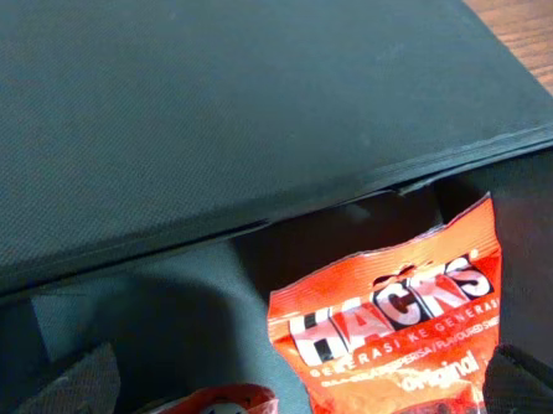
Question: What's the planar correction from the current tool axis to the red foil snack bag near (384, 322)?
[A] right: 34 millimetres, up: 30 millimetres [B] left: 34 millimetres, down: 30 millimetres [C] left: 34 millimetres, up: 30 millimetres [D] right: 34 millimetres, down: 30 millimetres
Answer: D

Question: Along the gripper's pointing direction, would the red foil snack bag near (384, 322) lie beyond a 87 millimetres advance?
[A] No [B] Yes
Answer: A

